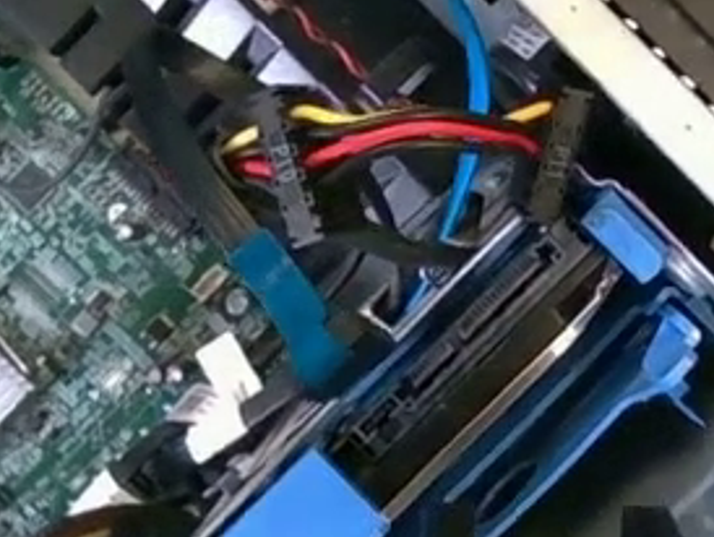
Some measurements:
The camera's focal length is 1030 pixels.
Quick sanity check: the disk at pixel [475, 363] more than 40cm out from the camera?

No.

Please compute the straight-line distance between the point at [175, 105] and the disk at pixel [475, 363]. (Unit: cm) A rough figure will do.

7cm.

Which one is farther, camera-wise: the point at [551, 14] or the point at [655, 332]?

The point at [655, 332].

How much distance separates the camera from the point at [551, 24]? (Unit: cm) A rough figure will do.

17cm.

